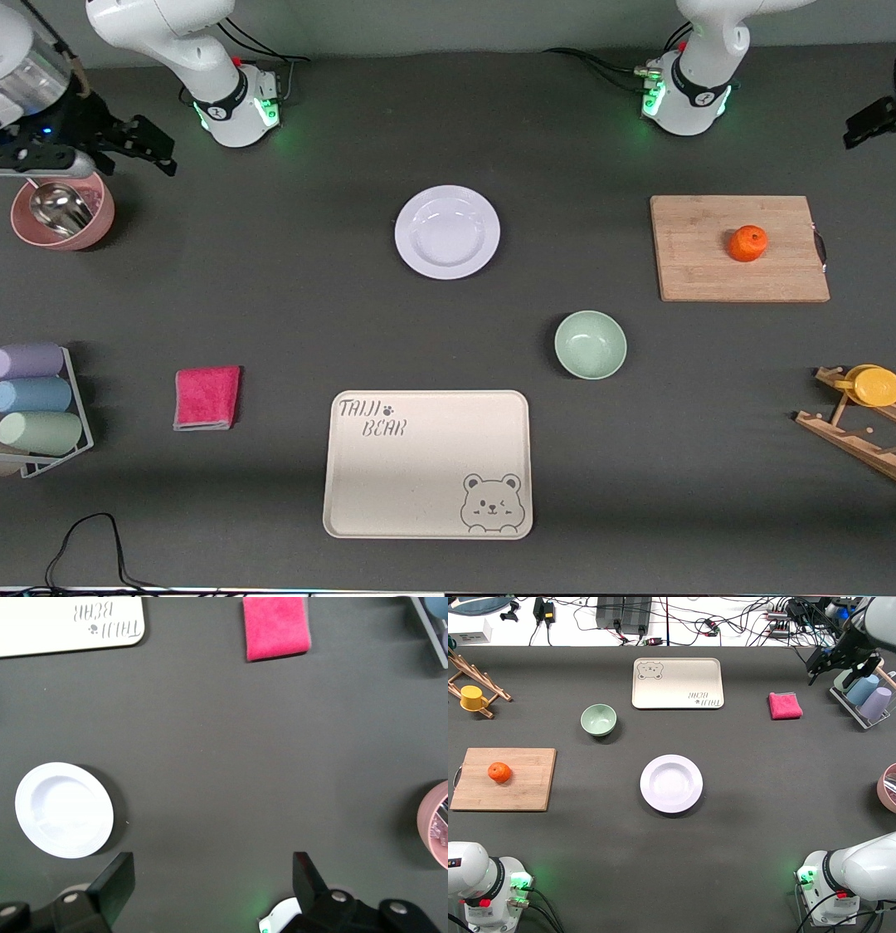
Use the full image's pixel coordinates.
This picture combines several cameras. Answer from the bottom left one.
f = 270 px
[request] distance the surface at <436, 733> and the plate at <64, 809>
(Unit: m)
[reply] It comes to 0.811m.
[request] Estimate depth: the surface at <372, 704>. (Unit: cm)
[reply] Looks like 53.8cm.
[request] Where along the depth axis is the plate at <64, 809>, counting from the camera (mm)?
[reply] It's 611mm away.
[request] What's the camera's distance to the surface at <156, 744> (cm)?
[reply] It's roughly 58.0cm from the lens.
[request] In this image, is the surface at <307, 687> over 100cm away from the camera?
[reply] no
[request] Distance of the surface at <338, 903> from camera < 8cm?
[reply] no
